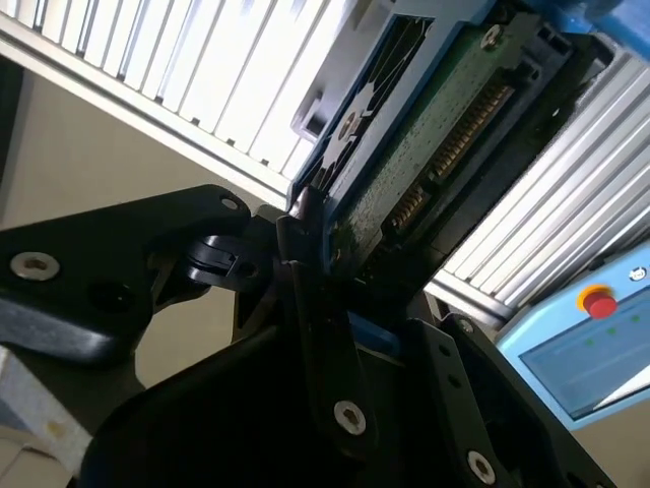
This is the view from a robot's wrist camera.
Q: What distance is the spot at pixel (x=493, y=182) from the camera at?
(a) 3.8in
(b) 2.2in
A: a
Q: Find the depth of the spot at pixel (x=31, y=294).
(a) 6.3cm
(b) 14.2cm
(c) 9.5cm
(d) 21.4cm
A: a
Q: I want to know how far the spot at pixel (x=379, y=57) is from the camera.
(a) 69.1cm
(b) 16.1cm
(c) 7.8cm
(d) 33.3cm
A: b
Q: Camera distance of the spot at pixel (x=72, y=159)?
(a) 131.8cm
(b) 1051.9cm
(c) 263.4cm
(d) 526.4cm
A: a
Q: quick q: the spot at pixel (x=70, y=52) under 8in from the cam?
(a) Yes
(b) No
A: b
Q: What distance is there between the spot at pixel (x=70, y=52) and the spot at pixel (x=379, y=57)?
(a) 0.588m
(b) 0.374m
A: b
